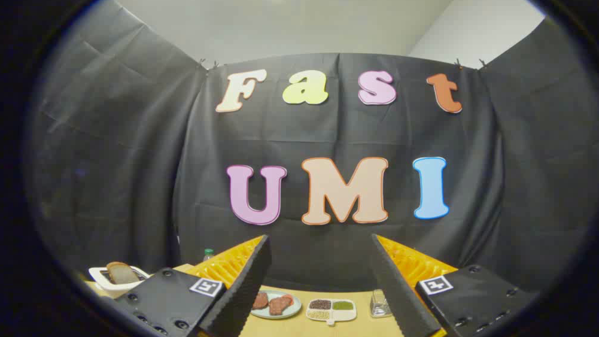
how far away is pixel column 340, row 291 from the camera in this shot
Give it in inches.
Looks like 27.6 inches.

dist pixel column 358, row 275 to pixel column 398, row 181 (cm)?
I'd say 49.7 centimetres.

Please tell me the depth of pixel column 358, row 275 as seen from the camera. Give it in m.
I'd estimate 0.698 metres.

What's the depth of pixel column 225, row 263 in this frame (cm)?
The depth is 9.8 centimetres.

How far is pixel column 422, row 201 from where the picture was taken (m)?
Looks like 0.689 metres.

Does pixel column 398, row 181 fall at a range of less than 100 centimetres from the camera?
Yes

